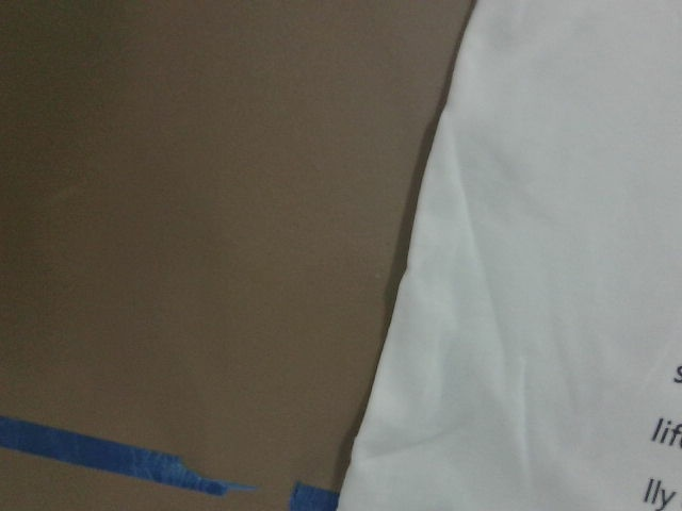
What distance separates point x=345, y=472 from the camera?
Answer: roughly 167 mm
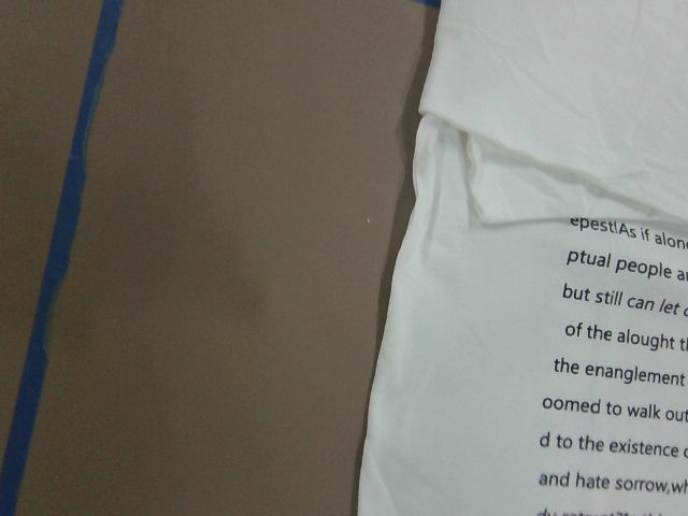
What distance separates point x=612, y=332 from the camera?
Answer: roughly 306 mm
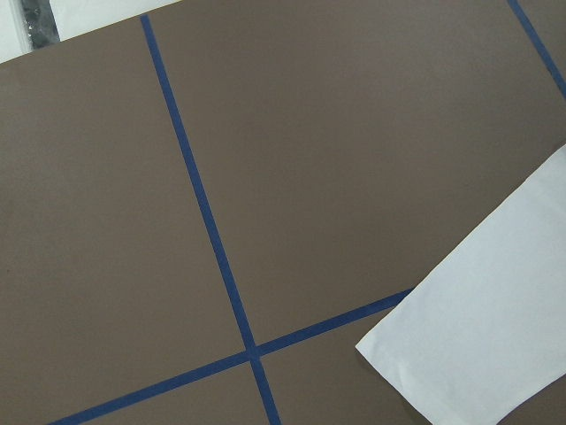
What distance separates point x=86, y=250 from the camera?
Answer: roughly 414 mm
